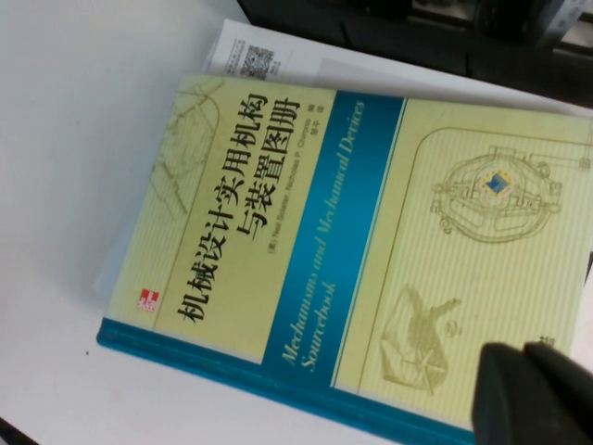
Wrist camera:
What distance separates the surface at (143,214) from the camera? I need it in cm. Leave out the unit. Answer: 37.2
I'd like the distance from the camera to the surface at (584,64). I need it in cm. Leave out the unit. Answer: 29.6
Relative to the surface at (549,200), how far back does the surface at (222,92) sit? I need it in cm. Leave out the unit. Answer: 7.3
For this image, determine the depth of the yellow-green book at (307,240). I need it in cm. Leave out the unit. Answer: 33.8
Which is nearer to us in this shot, the surface at (551,247) or the surface at (95,362)? Answer: surface at (551,247)
For this image, determine the depth of the surface at (399,247). I need it in cm. Leave out the unit. Answer: 32.2
